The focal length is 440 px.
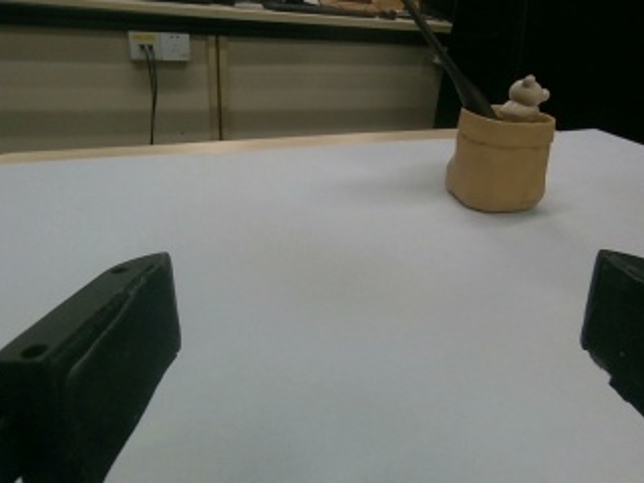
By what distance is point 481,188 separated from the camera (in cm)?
35.8

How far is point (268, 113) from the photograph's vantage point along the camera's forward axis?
1.59 m

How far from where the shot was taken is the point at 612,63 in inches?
37.48

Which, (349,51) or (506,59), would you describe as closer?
(506,59)

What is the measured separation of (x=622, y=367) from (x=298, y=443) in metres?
0.13

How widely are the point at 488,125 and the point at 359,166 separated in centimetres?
13.6

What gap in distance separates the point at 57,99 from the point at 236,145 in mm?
1081

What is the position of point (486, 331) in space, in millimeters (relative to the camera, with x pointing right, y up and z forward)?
(91, -49, 238)

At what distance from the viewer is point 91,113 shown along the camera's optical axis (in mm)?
1345

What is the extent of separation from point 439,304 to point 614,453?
4.23 inches

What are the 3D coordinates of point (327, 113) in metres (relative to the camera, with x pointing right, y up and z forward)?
(0.021, 0.492, 1.686)

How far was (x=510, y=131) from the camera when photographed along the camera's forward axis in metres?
0.34

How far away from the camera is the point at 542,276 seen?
289 mm

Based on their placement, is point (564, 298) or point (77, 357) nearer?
point (77, 357)

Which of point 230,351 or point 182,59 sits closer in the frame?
point 230,351

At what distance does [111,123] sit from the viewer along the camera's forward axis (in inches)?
54.55

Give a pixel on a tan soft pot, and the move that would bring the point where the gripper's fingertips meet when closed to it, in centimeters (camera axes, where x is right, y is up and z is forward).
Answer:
(498,159), offset (12.8, 7.3, 23.3)

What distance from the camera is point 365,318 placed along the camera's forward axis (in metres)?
0.24
